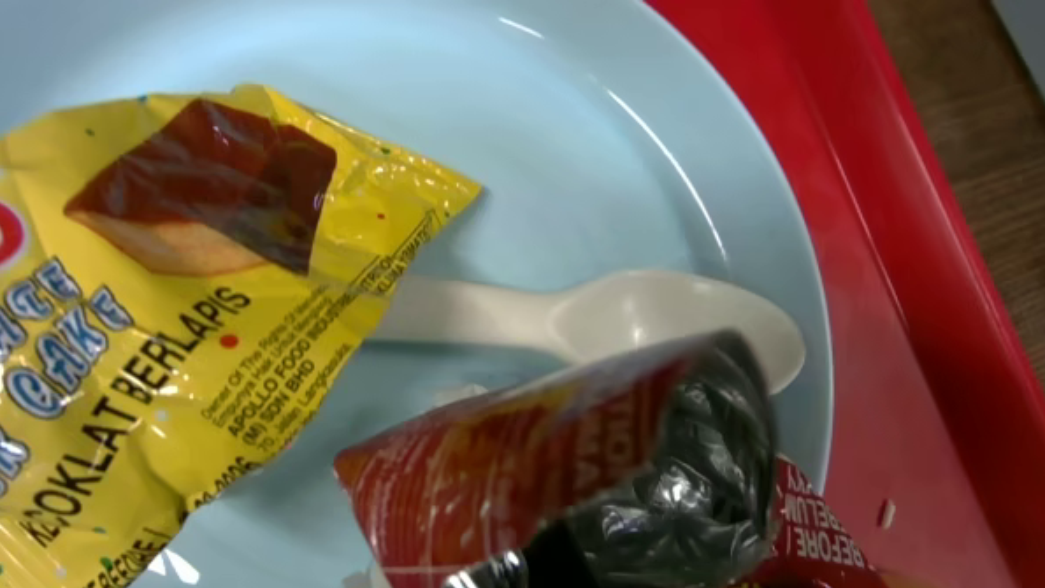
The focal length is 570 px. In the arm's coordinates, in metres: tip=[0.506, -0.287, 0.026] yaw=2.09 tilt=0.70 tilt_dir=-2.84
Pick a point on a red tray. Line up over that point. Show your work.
Red tray: pixel (951, 448)
Going straight down, the gripper lands at: (489, 504)
Gap right in the picture: about 0.120 m
Gap up in the picture: about 0.012 m
Picture right, in the arm's axes = (cos(yaw), sin(yaw)) = (cos(2.09), sin(2.09)) = (-0.496, 0.868)
Picture up, in the arm's axes = (-sin(yaw), cos(yaw)) = (-0.868, -0.496)
Move = gap right * picture right + gap up * picture up = 0.120 * (-0.496, 0.868) + 0.012 * (-0.868, -0.496) = (-0.070, 0.098) m
New position = tip + move = (0.506, -0.287) + (-0.070, 0.098) = (0.436, -0.189) m
Distance to move = sqrt((-0.070)^2 + 0.098^2) = 0.120 m
Lined up to begin with (within 0.02 m)? 0.120 >= 0.02, so no
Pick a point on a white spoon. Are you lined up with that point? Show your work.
White spoon: pixel (640, 308)
Going straight down, the gripper lands at: (489, 504)
Gap right in the picture: about 0.031 m
Gap up in the picture: about 0.041 m
Picture right, in the arm's axes = (cos(yaw), sin(yaw)) = (cos(2.09), sin(2.09)) = (-0.496, 0.868)
Picture up, in the arm's axes = (-sin(yaw), cos(yaw)) = (-0.868, -0.496)
Move = gap right * picture right + gap up * picture up = 0.031 * (-0.496, 0.868) + 0.041 * (-0.868, -0.496) = (-0.051, 0.007) m
New position = tip + move = (0.506, -0.287) + (-0.051, 0.007) = (0.455, -0.280) m
Distance to move = sqrt((-0.051)^2 + 0.007^2) = 0.051 m
Lined up (within 0.02 m)? 0.051 >= 0.02, so no
